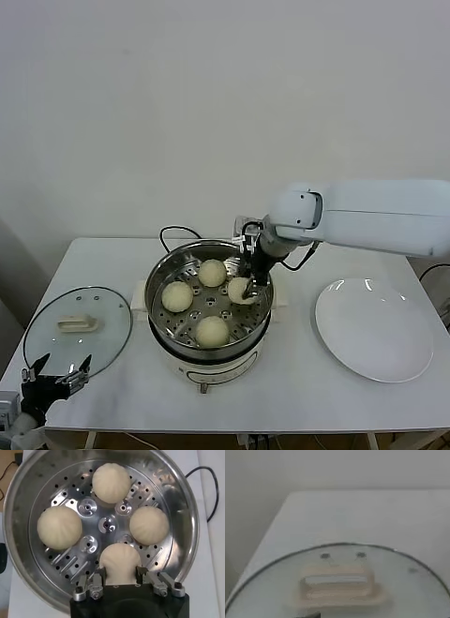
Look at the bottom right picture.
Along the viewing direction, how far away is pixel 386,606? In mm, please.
382 millimeters
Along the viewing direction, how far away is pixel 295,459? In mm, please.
651 millimeters
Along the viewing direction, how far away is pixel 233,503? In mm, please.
713 millimeters
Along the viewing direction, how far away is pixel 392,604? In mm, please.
385 millimeters
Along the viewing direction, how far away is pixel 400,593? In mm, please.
398 millimeters
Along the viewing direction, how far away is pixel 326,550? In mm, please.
482 millimeters
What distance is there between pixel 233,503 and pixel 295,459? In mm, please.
176 millimeters
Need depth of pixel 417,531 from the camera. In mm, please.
523 millimeters
